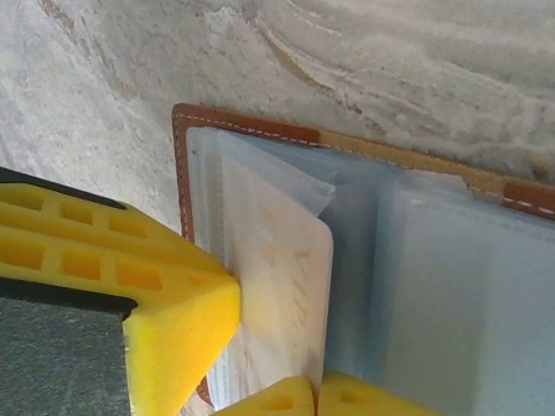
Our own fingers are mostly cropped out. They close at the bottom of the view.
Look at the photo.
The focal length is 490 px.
- side-to-side offset of the thin whitish credit card from fingertips
Answer in millimetres.
- Left by 8 millimetres.
- how far forward along the gripper's pointing direction is the thin whitish credit card relative to the finger tips
Answer in millimetres.
- 19 millimetres.
- camera image wise should i go up or down to be aiming at the thin whitish credit card
- Up.
